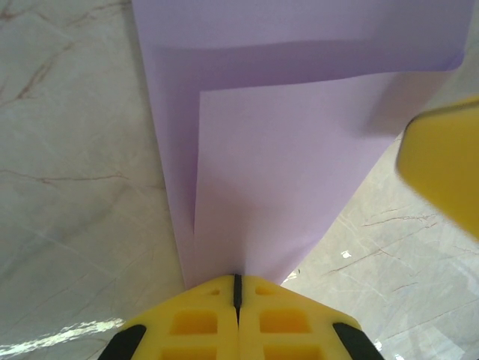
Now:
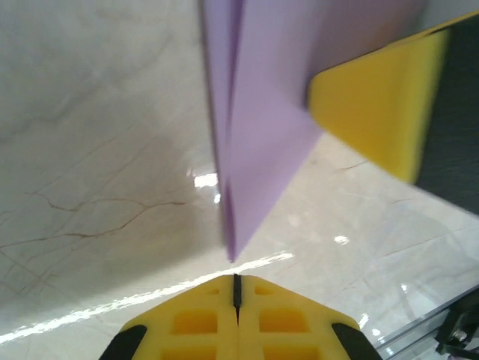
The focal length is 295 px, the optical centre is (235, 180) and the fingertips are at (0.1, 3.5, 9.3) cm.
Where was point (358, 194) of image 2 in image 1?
[352, 290]
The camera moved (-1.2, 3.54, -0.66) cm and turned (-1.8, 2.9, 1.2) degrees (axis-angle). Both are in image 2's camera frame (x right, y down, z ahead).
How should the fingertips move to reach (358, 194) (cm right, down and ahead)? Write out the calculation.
Match in image 1: (352, 290)
Lens distortion: small
Corrected for the turn = (352, 290) rotated by (1.8, -2.9, -1.2) degrees = (336, 275)
Shift in y = 275 - 194 = 81 px
Pixels from centre = 275 - 180 = 95 px
Depth = (focal length · move down - pixels from centre · move ahead) / shift = (295 · 3.54 - 95 · (-0.66)) / 81 = (1044.3 - (-62.7)) / 81 = 1107 / 81 = 13.7 cm
Right of the camera = (x - centre x) · depth / focal length = (358 - 235) · 13.7 / 295 = 5.7 cm
Down from the camera = (y - centre y) · depth / focal length = (194 - 180) · 13.7 / 295 = 0.7 cm
From the fingertips = (right, down, depth) - fingertips = (5.7, 0.7, 13.7) - (0.1, 3.5, 9.3) = (5.6, -2.8, 4.4) cm
Between the fingers? no
